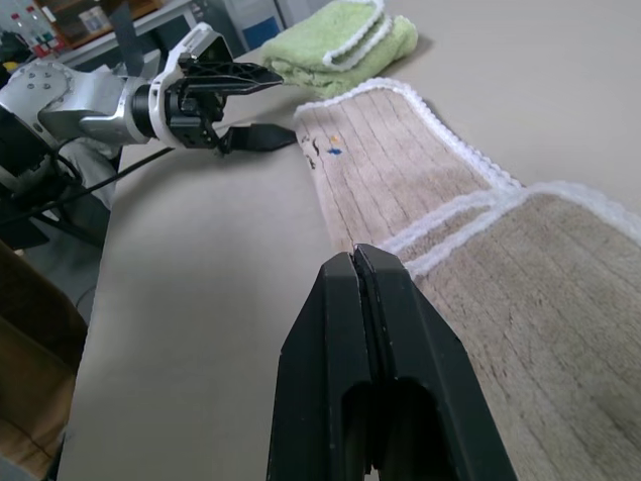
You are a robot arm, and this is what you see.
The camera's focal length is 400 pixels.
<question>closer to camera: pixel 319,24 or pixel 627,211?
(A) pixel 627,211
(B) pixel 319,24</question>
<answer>(A) pixel 627,211</answer>
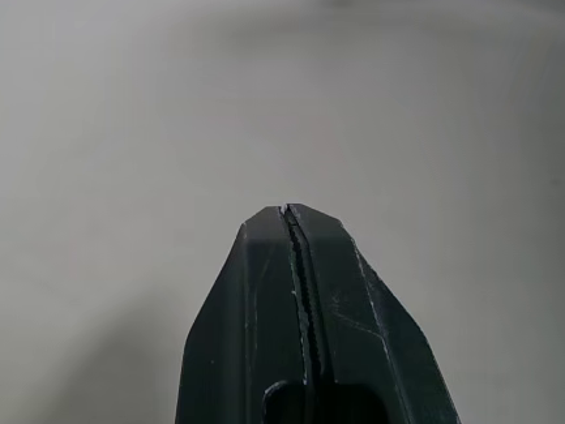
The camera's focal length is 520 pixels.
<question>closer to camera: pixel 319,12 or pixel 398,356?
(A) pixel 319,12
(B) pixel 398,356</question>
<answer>(B) pixel 398,356</answer>
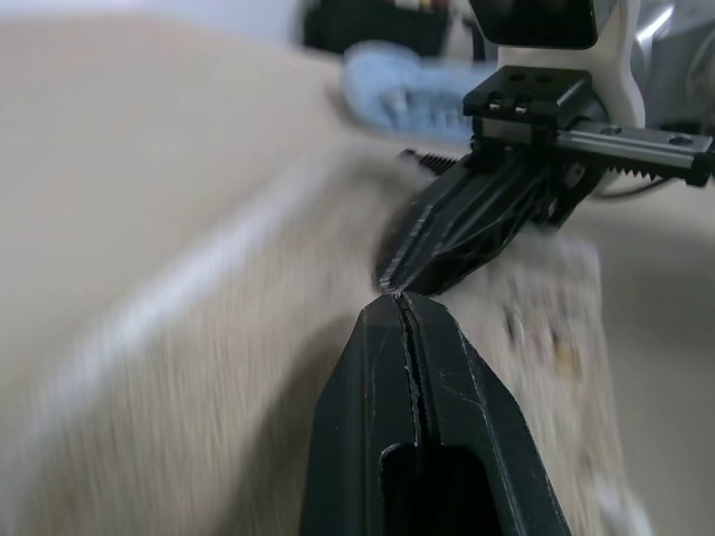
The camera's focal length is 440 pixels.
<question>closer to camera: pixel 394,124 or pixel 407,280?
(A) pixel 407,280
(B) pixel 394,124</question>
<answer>(A) pixel 407,280</answer>
